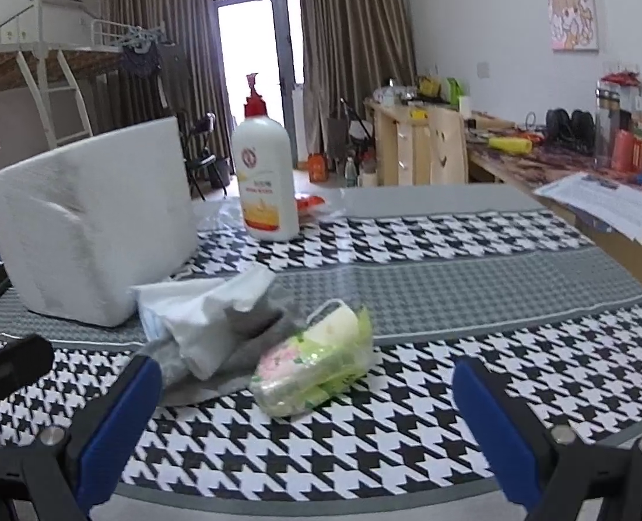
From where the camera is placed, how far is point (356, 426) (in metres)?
0.189

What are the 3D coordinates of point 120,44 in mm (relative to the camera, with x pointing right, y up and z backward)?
(-1614, 1765, -2181)

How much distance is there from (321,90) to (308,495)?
3.598m

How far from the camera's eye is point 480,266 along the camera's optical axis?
1.099 ft

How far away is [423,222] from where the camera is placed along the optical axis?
1.437ft

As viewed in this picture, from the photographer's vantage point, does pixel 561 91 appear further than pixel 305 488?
Yes

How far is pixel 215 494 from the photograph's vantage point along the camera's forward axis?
15.0 cm

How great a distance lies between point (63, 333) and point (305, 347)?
0.819 ft

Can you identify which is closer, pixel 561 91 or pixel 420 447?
pixel 420 447

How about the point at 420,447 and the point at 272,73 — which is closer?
the point at 420,447

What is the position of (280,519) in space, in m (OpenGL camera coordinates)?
(-0.018, -0.125, -0.139)

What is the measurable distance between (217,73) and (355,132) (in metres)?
1.645

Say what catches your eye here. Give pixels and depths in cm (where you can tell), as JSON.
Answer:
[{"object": "bag", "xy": [314, 368], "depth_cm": 19.4}, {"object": "cluttered desk", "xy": [614, 187]}]

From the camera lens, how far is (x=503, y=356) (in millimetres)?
224

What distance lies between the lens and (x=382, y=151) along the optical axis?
2.514m

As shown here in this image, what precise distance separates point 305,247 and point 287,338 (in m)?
0.183

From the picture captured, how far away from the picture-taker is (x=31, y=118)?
2.163 meters

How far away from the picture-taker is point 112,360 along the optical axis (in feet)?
0.797
